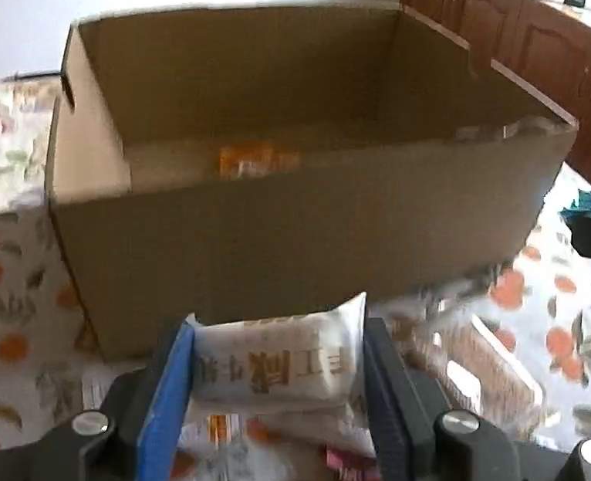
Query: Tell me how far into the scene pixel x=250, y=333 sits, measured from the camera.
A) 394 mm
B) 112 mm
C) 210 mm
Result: B
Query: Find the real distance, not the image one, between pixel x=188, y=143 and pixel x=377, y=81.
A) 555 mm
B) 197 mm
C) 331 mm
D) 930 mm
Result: B
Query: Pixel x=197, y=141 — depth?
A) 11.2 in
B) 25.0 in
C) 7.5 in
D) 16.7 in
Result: D
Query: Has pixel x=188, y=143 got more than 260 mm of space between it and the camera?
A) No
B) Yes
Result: B
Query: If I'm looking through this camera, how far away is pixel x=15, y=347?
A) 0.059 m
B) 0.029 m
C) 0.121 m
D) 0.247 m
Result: D
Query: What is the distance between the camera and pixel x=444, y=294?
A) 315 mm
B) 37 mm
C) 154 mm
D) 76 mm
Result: A
